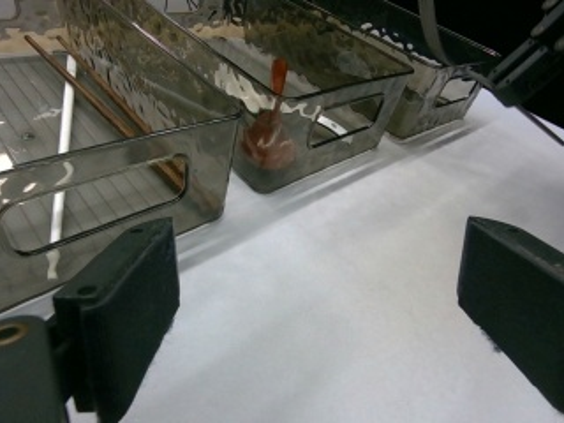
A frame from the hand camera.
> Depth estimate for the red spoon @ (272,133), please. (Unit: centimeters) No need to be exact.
24
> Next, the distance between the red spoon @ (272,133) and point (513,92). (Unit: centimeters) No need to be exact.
18
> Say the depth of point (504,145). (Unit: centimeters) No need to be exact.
43
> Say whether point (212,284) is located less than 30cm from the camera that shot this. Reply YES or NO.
YES.
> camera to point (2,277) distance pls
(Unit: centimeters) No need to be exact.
16
